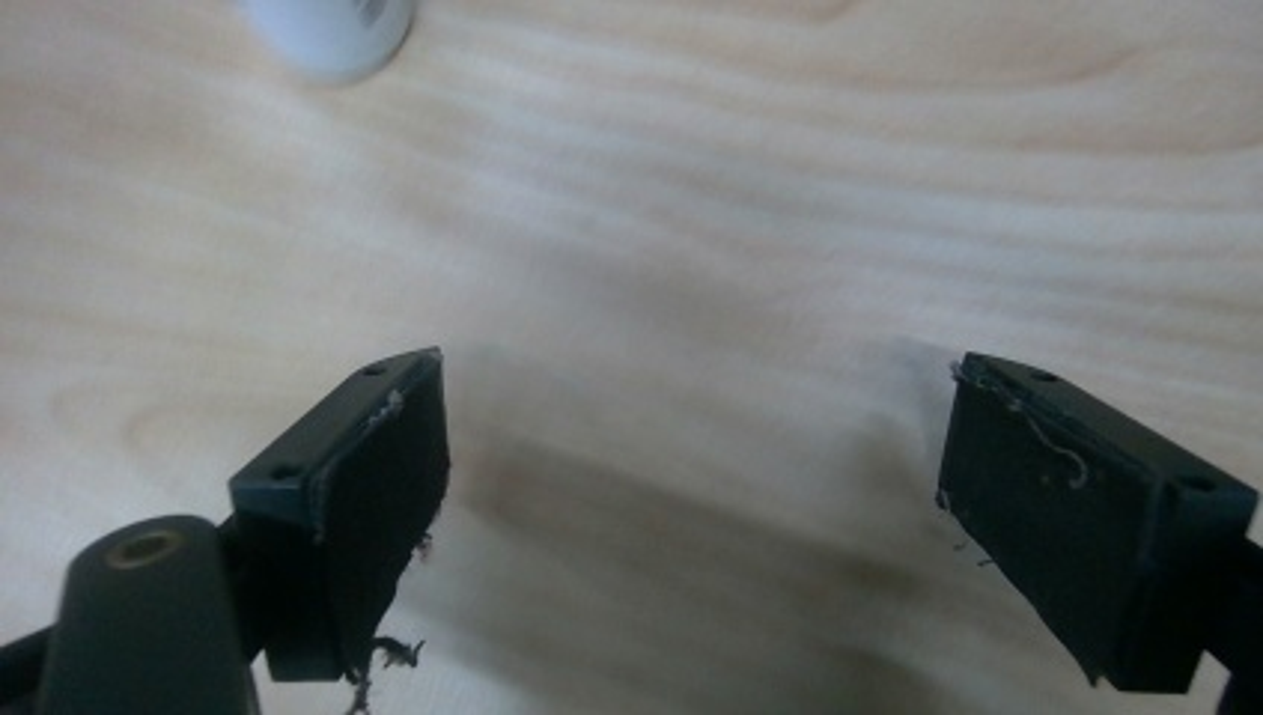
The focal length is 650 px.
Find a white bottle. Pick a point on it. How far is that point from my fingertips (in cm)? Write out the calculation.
Where the fingertips would meet: pixel (681, 394), depth ~ 11.2 cm
White bottle: pixel (335, 37), depth ~ 12.6 cm
Forward = object depth - fingertip depth = 12.6 - 11.2 = 1.4 cm
Right of the fingertips ~ -6.6 cm
Down from the fingertips ~ -6.9 cm
Distance = sqrt(forward**2 + right**2 + down**2) = sqrt(1.4**2 + (-6.6)**2 + (-6.9)**2) = 9.7 cm
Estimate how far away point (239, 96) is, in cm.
13.0
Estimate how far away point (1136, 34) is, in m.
0.13
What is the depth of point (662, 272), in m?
0.12
